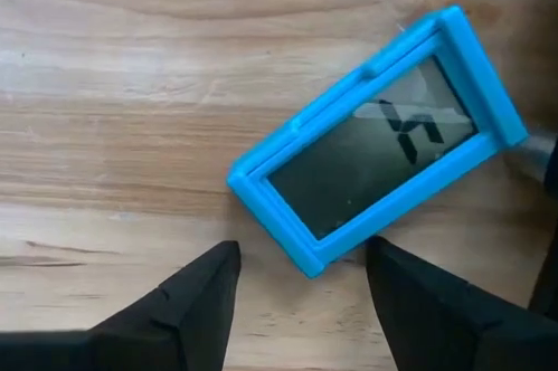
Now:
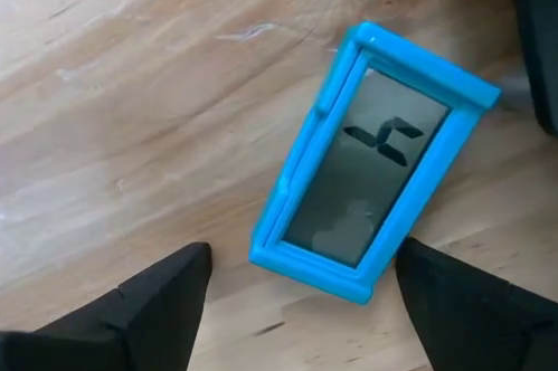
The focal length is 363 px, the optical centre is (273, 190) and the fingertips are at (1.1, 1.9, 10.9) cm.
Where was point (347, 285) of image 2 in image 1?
[304, 251]
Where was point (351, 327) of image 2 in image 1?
[275, 302]
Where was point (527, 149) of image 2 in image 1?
[502, 208]
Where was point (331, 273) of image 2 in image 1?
[295, 232]
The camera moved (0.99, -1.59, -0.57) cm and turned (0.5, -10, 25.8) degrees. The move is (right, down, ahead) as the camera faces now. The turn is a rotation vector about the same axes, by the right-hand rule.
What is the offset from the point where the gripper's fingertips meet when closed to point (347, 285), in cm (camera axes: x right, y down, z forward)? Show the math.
Same point in image 1: (304, 251)
Lens distortion: small
Without the rotation = (304, 251) rotated by (-0.5, 10, -25.8) degrees = (393, 222)
Disparity in y = 222 − 285 = -63 px
Pixels from centre = 222 − 190 = 32 px
Depth = (focal length × move down − pixels from centre × move ahead) / disparity = (363 × (-1.59) − 32 × (-0.57)) / (-63) = (-577.17 − (-18.24)) / (-63) = -558.93 / (-63) = 8.9 cm
Right of the camera = (x − centre x) × depth / focal length = (347 − 273) × 8.9 / 363 = 1.8 cm
Down from the camera = (y − centre y) × depth / focal length = (285 − 190) × 8.9 / 363 = 2.3 cm
From the fingertips = (right, down, depth) − fingertips = (1.8, 2.3, 8.9) − (1.1, 1.9, 10.9) = (0.7, 0.4, -2.0) cm
If I closed now, would that point be between the fingertips? yes
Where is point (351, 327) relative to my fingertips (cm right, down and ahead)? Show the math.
Same point in image 1: (275, 302)
Lens distortion: small
Without the rotation = (275, 302) rotated by (-0.5, 10, -25.8) degrees = (388, 282)
Disparity in y = 282 − 327 = -45 px
Pixels from centre = 282 − 190 = 92 px
Depth = (focal length × move down − pixels from centre × move ahead) / disparity = (363 × (-1.59) − 92 × (-0.57)) / (-45) = (-577.17 − (-52.44)) / (-45) = -524.73 / (-45) = 11.7 cm
Right of the camera = (x − centre x) × depth / focal length = (351 − 273) × 11.7 / 363 = 2.5 cm
Down from the camera = (y − centre y) × depth / focal length = (327 − 190) × 11.7 / 363 = 4.4 cm
From the fingertips = (right, down, depth) − fingertips = (2.5, 4.4, 11.7) − (1.1, 1.9, 10.9) = (1.4, 2.5, 0.8) cm
If I closed now, would that point be between the fingertips? no
